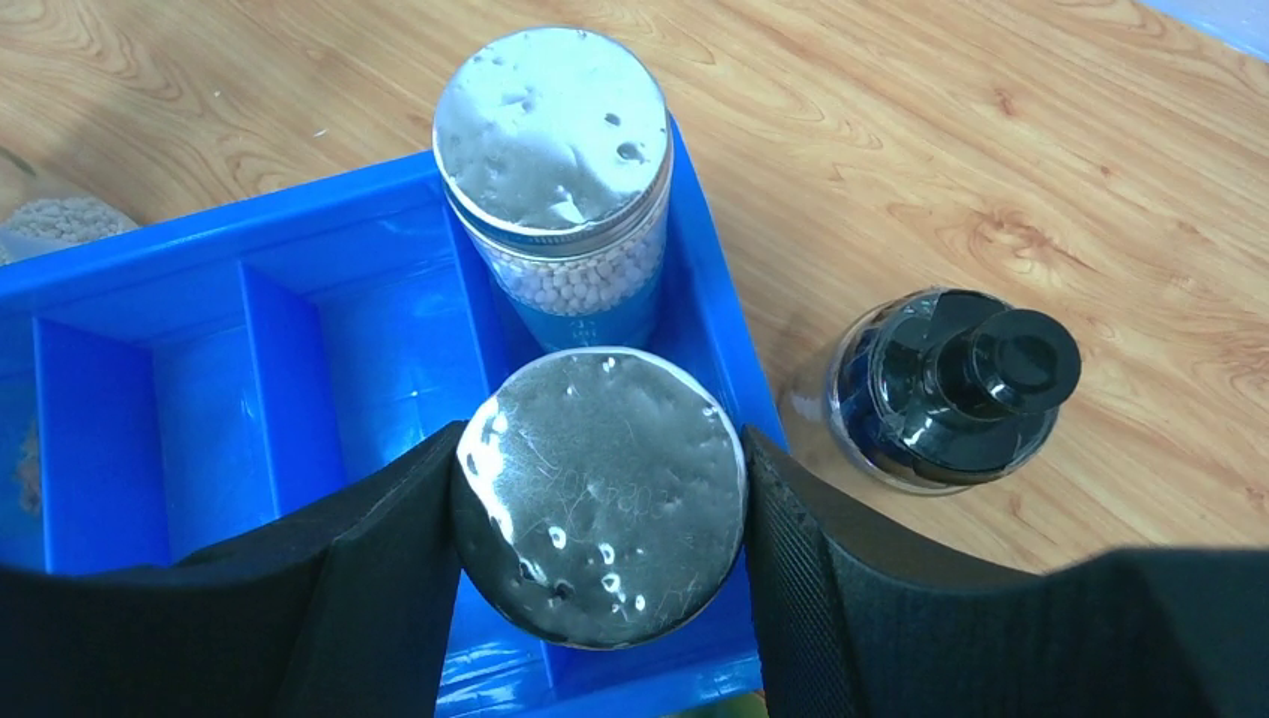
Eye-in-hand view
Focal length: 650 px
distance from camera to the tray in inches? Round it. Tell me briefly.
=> Close to 12 inches.
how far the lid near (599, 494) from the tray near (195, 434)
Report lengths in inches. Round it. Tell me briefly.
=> Around 10 inches, point to point.
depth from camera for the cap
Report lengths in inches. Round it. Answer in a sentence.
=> The depth is 6 inches.
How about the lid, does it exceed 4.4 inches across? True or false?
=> false
